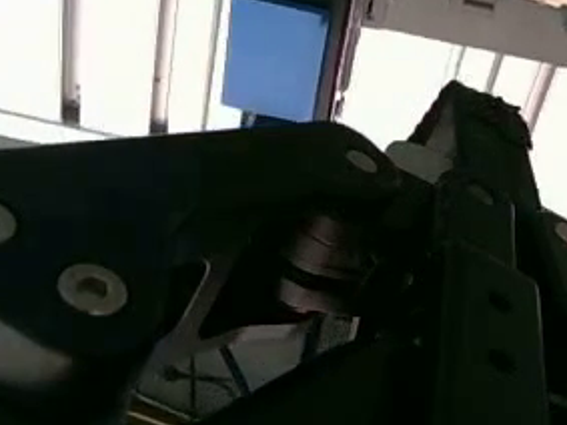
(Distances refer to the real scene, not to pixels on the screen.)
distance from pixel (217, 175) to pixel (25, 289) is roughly 3cm
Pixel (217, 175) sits 10cm from the camera.
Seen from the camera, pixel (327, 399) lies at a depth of 8cm.
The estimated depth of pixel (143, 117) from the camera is 38cm.
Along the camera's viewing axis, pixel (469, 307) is 9cm out.
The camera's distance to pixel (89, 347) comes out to 7cm.
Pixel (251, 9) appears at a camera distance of 17cm.
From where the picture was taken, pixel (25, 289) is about 7cm away.
